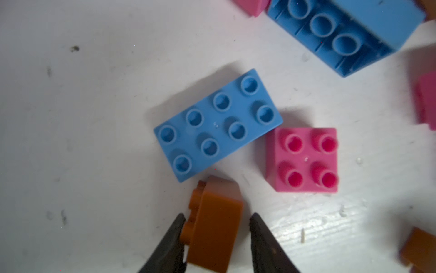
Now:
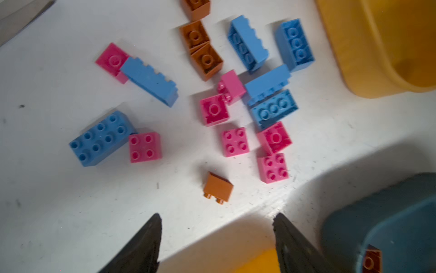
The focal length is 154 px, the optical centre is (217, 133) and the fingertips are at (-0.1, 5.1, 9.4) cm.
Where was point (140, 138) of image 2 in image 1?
[307, 140]
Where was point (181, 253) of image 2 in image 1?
out of view
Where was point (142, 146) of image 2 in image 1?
[313, 161]
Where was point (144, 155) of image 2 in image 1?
[317, 182]
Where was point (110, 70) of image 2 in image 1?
out of view
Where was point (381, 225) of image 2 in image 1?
out of view
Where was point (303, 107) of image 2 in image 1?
out of view
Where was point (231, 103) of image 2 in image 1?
out of view
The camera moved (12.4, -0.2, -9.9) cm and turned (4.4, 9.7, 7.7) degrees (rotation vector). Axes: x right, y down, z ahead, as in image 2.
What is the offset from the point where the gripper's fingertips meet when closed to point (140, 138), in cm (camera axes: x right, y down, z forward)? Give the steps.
In image 1: (307, 140)
Lens distortion: small
Without the rotation = (307, 140) rotated by (-4.4, -9.7, -7.7) degrees = (276, 141)
Parallax in x = 276 − 140 = 136 px
Pixels from centre = 276 − 217 = 59 px
Depth = (focal length × move right − pixels from centre × move ahead) / parallax = (154 × 12.4 − 59 × (-9.9)) / 136 = (1909.6 − (-584.1)) / 136 = 2493.7 / 136 = 18.3 cm
Right of the camera = (x − centre x) × depth / focal length = (140 − 217) × 18.3 / 154 = -9.2 cm
Down from the camera = (y − centre y) × depth / focal length = (138 − 133) × 18.3 / 154 = 0.6 cm
Offset = (right, down, depth) − fingertips = (-9.2, 0.6, 18.3) − (-0.1, 5.1, 9.4) = (-9.1, -4.5, 8.9) cm
Is that point where the fingertips would close? no
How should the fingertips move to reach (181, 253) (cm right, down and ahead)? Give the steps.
In image 1: out of view, so can't triangulate
Depth by eye ≈ 19.3 cm
Right of the camera ≈ -4.5 cm
Down from the camera ≈ 14.2 cm
Offset = (right, down, depth) − fingertips = (-4.5, 14.2, 19.3) − (-0.1, 5.1, 9.4) = (-4.4, 9.1, 9.9) cm
Is that point where the fingertips would close? no
